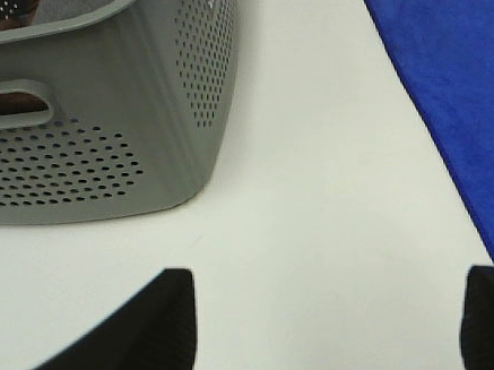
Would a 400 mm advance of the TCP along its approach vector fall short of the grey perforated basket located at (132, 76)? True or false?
False.
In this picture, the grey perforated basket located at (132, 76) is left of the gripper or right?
Left.
